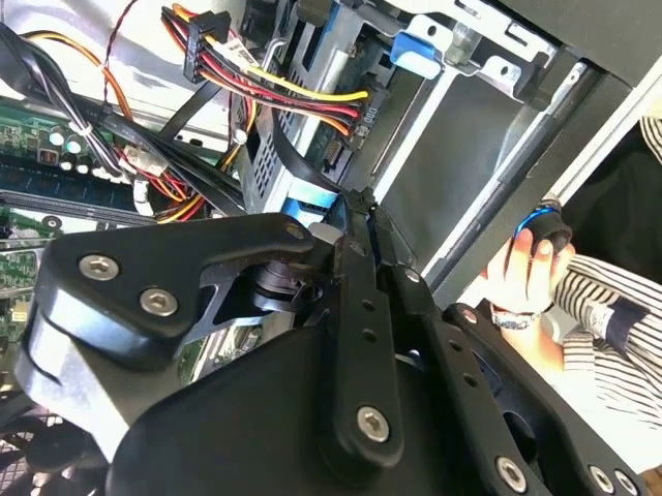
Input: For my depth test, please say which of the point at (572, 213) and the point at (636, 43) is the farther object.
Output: point at (572, 213)
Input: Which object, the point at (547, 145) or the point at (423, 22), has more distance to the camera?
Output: point at (547, 145)
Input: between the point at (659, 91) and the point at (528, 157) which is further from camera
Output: point at (659, 91)
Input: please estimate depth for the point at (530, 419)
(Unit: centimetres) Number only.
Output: 9.3
